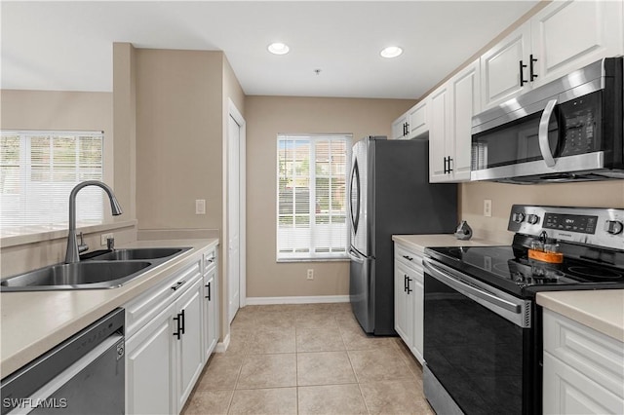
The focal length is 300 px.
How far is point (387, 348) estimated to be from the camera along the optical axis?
251 centimetres

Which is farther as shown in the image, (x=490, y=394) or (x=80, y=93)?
(x=80, y=93)

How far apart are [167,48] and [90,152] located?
6.81ft

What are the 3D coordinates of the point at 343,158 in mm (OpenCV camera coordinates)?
(392, -610, 3662)

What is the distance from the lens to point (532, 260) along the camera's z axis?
4.96ft

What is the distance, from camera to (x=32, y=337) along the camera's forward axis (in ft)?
2.37

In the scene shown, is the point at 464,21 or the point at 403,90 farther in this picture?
the point at 403,90

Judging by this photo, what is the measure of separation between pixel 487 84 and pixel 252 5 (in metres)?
1.58

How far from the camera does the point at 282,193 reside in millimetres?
3625

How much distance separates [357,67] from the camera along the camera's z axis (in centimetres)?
278

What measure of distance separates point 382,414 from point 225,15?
8.85ft

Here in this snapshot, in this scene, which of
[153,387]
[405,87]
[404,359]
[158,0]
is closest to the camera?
[153,387]

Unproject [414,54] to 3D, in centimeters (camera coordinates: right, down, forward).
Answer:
(87, -130, 251)

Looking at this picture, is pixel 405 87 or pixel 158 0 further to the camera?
pixel 405 87

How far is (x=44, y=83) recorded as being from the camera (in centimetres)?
330

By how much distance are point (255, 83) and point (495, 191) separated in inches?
98.1

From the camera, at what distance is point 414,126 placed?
2930mm

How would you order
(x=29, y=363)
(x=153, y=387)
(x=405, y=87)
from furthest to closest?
(x=405, y=87) > (x=153, y=387) > (x=29, y=363)

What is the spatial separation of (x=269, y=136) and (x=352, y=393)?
2.72 m

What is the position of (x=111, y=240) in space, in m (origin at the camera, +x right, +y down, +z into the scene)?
(-1.25, 0.20, 1.84)

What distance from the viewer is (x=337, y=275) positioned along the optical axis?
11.9 ft

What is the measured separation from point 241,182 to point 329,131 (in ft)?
3.99

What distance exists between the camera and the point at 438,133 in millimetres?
2475
